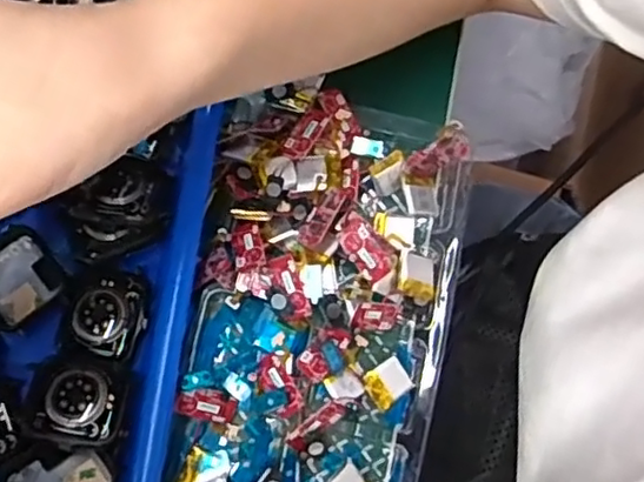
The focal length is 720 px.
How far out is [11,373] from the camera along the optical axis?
310mm

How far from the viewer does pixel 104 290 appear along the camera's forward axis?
0.314m

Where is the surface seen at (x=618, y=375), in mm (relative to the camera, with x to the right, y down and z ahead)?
(127, 58, 310)

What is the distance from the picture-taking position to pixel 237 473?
1.053 feet

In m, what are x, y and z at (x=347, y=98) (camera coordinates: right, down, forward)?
(0.013, -0.072, 0.360)

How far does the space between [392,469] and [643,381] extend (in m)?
0.115

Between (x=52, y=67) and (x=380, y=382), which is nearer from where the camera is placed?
(x=52, y=67)

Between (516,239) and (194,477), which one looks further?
(516,239)

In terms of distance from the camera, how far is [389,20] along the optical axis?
0.985 ft

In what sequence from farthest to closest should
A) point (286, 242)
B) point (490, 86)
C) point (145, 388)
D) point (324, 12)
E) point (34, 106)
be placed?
point (490, 86) → point (286, 242) → point (145, 388) → point (324, 12) → point (34, 106)

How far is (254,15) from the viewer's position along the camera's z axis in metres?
0.231

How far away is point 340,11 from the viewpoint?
0.265 m

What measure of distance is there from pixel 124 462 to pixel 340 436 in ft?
0.319

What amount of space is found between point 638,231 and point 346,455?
0.164m

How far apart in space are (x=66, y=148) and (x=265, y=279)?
15.3cm

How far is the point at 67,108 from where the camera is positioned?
0.188 metres

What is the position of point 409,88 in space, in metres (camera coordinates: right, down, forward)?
(0.044, -0.077, 0.364)

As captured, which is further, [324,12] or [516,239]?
[516,239]

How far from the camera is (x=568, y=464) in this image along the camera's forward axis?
342 mm

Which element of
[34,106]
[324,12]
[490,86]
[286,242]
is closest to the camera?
[34,106]

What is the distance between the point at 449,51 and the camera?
0.364 m

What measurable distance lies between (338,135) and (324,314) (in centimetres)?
8.9

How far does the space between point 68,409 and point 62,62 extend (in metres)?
0.157
